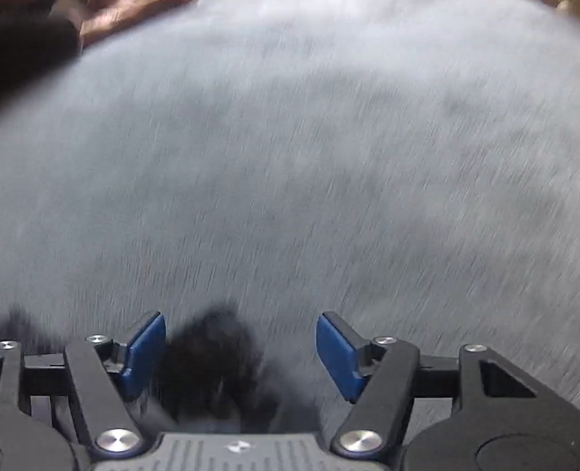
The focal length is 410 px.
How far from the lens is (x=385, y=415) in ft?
0.23

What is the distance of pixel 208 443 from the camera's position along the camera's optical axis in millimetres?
59

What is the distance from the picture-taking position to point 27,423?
54mm

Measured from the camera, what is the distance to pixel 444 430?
0.06 metres

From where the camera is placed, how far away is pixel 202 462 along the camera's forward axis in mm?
54

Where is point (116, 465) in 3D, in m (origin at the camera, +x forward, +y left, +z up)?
(0.050, 0.025, -0.034)

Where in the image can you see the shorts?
(213, 357)

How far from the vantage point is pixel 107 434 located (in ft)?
0.19

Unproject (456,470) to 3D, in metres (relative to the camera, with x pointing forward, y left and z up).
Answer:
(0.050, -0.026, -0.034)

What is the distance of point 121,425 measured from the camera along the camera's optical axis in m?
0.06

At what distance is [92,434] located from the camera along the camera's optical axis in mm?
57
